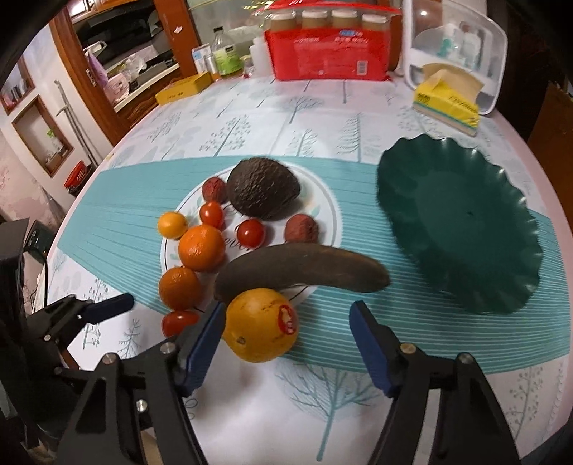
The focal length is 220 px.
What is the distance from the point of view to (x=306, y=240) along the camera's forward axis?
0.18 m

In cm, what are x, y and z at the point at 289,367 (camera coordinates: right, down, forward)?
(0.2, 9.5, 15.3)

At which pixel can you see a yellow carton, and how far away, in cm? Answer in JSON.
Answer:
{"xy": [183, 88], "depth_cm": 49.1}

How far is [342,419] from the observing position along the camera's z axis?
0.12 m

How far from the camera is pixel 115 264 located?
0.759ft

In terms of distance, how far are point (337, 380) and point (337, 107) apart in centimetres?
40.4

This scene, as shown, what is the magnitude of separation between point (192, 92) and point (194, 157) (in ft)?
1.33

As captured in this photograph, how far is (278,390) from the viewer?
14.5 cm

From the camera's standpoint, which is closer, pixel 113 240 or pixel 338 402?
pixel 338 402

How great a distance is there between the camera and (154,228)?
247mm

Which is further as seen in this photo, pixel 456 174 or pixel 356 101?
pixel 356 101

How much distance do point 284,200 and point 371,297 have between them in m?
0.12

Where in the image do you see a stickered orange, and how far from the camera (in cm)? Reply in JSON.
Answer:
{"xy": [261, 324], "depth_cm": 12.5}

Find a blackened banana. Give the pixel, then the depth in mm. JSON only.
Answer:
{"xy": [301, 270], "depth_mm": 161}

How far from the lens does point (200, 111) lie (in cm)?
41.7

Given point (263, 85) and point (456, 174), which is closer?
point (456, 174)

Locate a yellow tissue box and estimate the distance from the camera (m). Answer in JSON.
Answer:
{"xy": [448, 102], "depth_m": 0.246}

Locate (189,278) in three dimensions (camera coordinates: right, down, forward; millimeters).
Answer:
(-83, 28, 171)

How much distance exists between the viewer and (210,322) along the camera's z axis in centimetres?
9.4

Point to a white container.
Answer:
(455, 47)

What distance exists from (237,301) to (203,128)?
365mm

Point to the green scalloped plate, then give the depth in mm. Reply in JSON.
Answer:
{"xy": [458, 229], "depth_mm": 179}

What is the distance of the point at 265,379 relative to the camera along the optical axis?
150 mm
